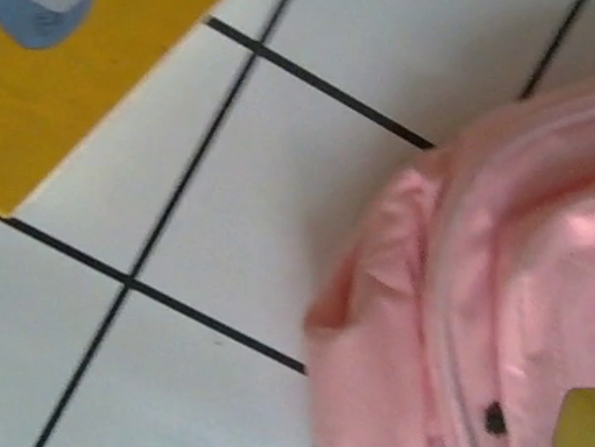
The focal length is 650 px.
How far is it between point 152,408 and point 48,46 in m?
0.144

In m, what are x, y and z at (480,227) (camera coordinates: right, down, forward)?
(0.058, 0.001, 0.216)

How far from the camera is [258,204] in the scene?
24.8cm

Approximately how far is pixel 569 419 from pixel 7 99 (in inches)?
7.17

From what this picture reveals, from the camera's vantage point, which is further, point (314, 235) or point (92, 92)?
point (314, 235)

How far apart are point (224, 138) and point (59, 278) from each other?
0.082m

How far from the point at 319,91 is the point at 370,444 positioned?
0.126 metres

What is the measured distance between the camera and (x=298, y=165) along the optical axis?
0.248 m

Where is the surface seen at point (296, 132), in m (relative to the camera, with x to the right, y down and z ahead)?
(-0.001, -0.035, 0.246)

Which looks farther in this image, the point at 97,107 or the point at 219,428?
the point at 219,428

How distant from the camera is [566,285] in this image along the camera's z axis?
223 millimetres

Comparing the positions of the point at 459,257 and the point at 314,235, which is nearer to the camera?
the point at 459,257

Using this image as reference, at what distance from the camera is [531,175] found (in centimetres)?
21.7

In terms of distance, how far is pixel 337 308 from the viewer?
23.2 centimetres

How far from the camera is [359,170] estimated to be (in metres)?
0.253

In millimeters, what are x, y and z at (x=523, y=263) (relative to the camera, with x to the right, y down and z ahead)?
(71, 12, 216)

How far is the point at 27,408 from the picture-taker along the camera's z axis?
0.810ft

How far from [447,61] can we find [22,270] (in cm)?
17.9

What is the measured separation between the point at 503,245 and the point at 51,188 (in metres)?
0.158

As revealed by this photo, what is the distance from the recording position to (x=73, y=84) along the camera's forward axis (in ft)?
0.677

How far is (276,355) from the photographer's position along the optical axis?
26.2 centimetres
